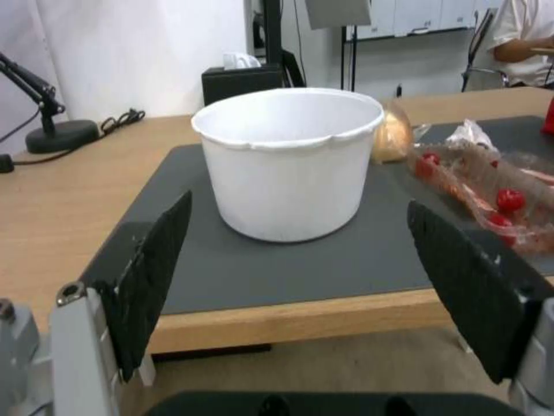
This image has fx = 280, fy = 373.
**Question:** Give the depth of point (395, 138) relative to the camera. (in centimetres) A rough figure will do.
**Answer:** 45 cm

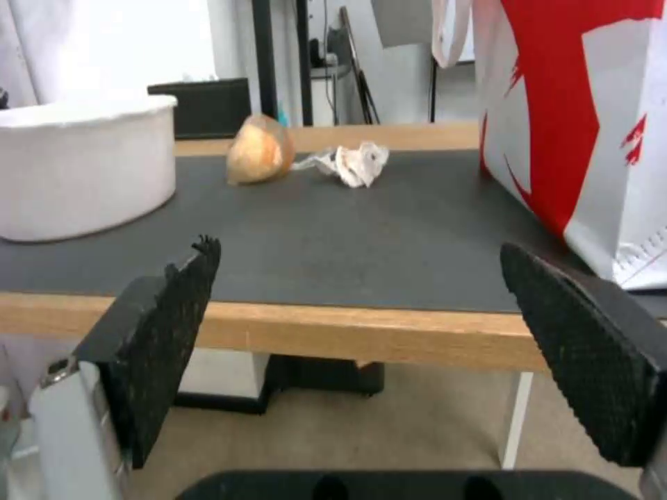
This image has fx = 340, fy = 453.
**Question:** Give the depth of point (494, 67) relative to the camera. (in centimetres) A rough figure will do.
**Answer:** 33 cm

